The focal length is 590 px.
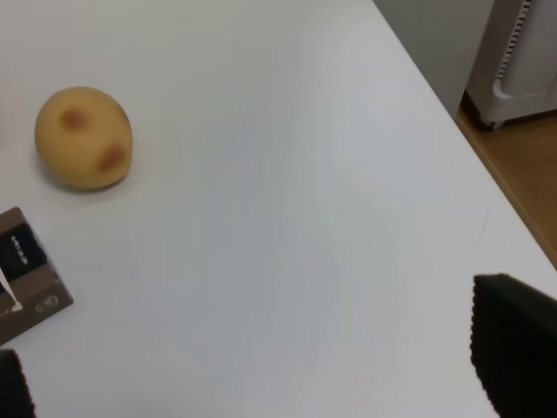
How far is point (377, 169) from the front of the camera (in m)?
0.404

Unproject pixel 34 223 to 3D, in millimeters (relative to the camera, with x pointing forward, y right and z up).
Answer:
(376, -153, -9)

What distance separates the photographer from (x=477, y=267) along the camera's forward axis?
0.360m

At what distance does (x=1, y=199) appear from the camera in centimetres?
38.6

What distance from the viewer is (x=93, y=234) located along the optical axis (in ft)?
1.217

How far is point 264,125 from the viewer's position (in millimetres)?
427

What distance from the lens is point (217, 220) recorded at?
0.378m

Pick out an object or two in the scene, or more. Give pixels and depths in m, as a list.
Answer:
- box (17,282): 0.317 m

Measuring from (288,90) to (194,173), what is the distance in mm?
104

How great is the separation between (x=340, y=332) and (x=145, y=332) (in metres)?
0.109

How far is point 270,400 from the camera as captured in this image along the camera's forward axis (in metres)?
0.312

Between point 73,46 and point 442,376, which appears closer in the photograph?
point 442,376

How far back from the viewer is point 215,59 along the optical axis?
469 mm

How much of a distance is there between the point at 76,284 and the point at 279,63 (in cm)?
23.1

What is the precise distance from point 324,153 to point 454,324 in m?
0.146

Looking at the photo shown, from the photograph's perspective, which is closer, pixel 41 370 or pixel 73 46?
pixel 41 370

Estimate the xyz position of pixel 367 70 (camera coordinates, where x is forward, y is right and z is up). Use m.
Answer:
(0.463, 0.070, 0.109)
